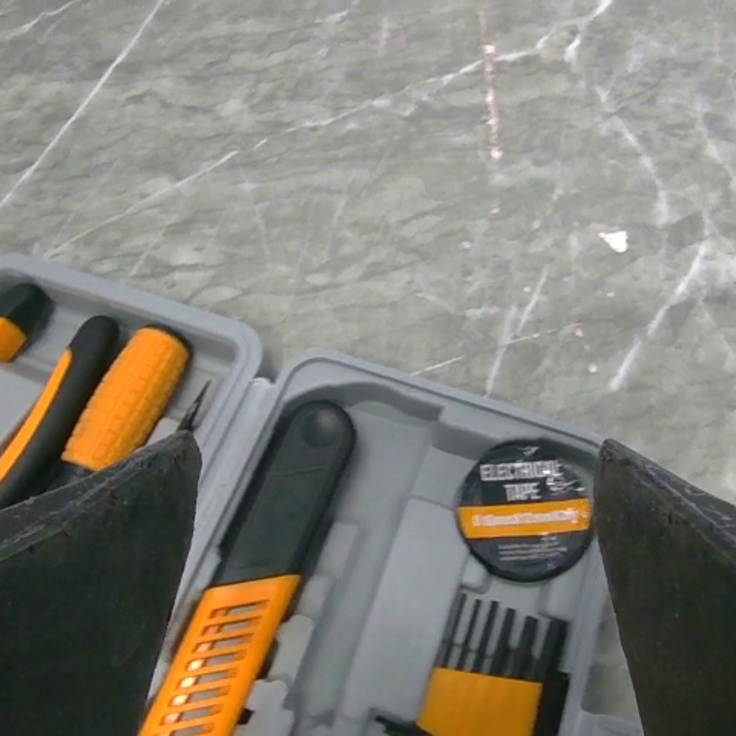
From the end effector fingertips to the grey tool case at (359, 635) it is 8.1 centimeters.
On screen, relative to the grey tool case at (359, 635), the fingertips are higher.
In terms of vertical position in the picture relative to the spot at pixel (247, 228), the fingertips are further down.
